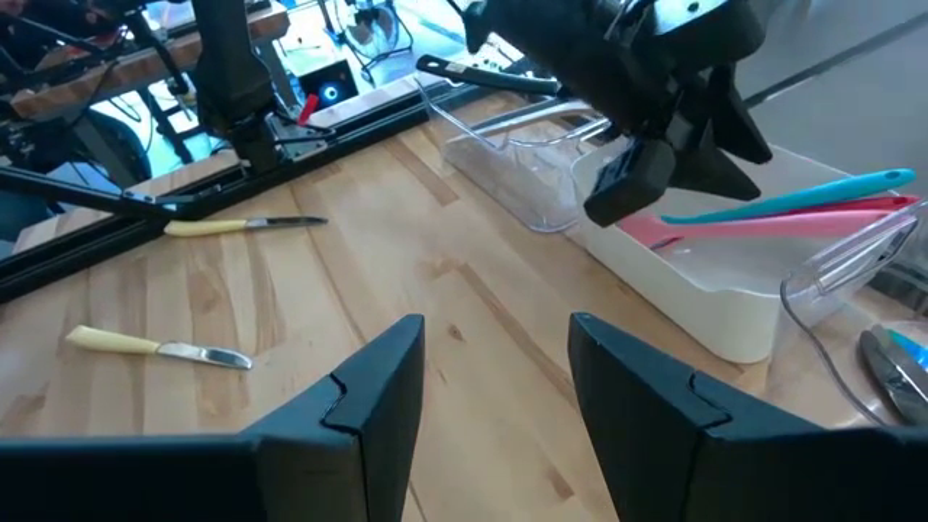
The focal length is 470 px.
Measured from the camera's view, what's the offset of the pink utensil at column 835, row 224 from the metal blade at column 200, row 354 in left/right, up/down and forward/back?
Answer:
right: 0.475 m; up: 0.109 m; back: 0.129 m
To back off from the teal utensil at column 864, row 186, should the gripper slide right or left?
Answer:
left
Which way, up or down in the image, would the teal utensil at column 864, row 186 have to slide to end up at the metal blade?
Answer:
down
